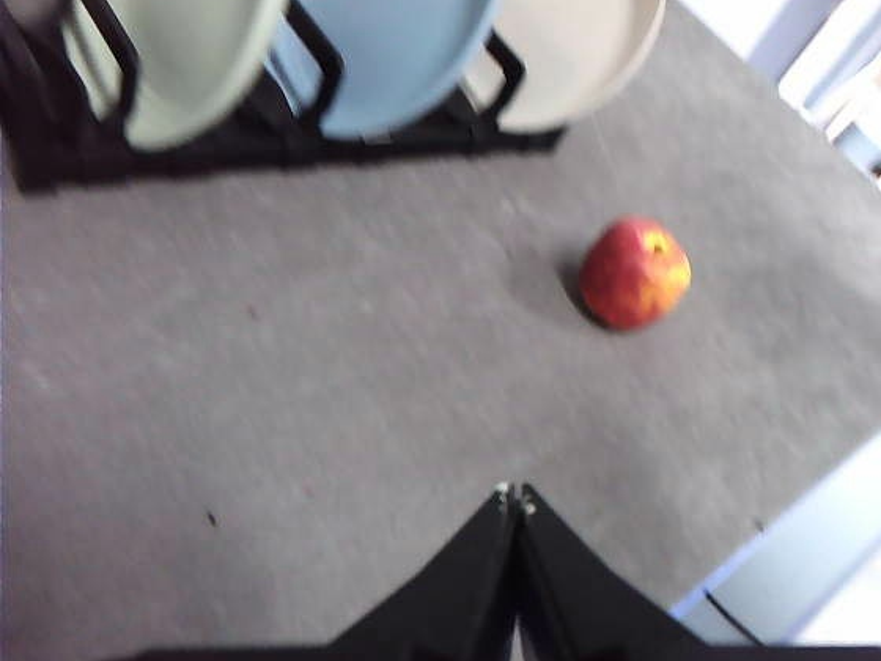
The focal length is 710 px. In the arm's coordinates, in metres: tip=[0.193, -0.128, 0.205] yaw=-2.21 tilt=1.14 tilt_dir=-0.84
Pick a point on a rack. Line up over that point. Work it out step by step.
Rack: pixel (60, 144)
Spot straight below the gripper: below the picture
Error right in the picture ≈ -0.186 m
Error up in the picture ≈ 0.269 m
Picture right, in the arm's axes = (cos(yaw), sin(yaw)) = (cos(-2.21), sin(-2.21)) = (-0.597, -0.803)
Picture up, in the arm's axes = (-sin(yaw), cos(yaw)) = (0.803, -0.597)
Move = error right × picture right + error up × picture up = -0.186 × (-0.597, -0.803) + 0.269 × (0.803, -0.597) = (0.327, -0.011) m
New position = tip + move = (0.193, -0.128) + (0.327, -0.011) = (0.520, -0.139) m
Length of the move = √(0.327² + (-0.011)²) = 0.327 m
Already lined up (within 0.02 m)? 0.327 ≥ 0.02, so no
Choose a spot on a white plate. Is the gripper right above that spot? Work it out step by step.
White plate: pixel (200, 40)
Spot straight below the gripper: below the picture
Error right in the picture ≈ -0.136 m
Error up in the picture ≈ 0.326 m
Picture right, in the arm's axes = (cos(yaw), sin(yaw)) = (cos(-2.21), sin(-2.21)) = (-0.597, -0.803)
Picture up, in the arm's axes = (-sin(yaw), cos(yaw)) = (0.803, -0.597)
Move = error right × picture right + error up × picture up = -0.136 × (-0.597, -0.803) + 0.326 × (0.803, -0.597) = (0.343, -0.085) m
New position = tip + move = (0.193, -0.128) + (0.343, -0.085) = (0.536, -0.213) m
Length of the move = √(0.343² + (-0.085)²) = 0.353 m
Lined up (within 0.02 m)? 0.353 ≥ 0.02, so no
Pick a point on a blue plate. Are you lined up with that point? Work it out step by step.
Blue plate: pixel (406, 40)
Spot straight below the gripper: below the picture
Error right in the picture ≈ -0.031 m
Error up in the picture ≈ 0.384 m
Picture right, in the arm's axes = (cos(yaw), sin(yaw)) = (cos(-2.21), sin(-2.21)) = (-0.597, -0.803)
Picture up, in the arm's axes = (-sin(yaw), cos(yaw)) = (0.803, -0.597)
Move = error right × picture right + error up × picture up = -0.031 × (-0.597, -0.803) + 0.384 × (0.803, -0.597) = (0.327, -0.204) m
New position = tip + move = (0.193, -0.128) + (0.327, -0.204) = (0.520, -0.332) m
Length of the move = √(0.327² + (-0.204)²) = 0.385 m
Lined up (within 0.02 m)? 0.385 ≥ 0.02, so no
